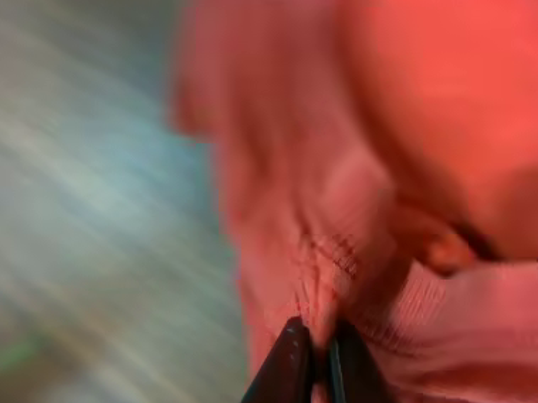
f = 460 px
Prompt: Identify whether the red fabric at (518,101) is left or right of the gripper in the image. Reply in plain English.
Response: Right!

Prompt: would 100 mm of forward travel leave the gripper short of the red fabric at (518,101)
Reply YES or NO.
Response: NO

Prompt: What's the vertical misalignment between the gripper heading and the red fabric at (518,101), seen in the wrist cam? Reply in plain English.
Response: Moving 33 mm up aligns it.

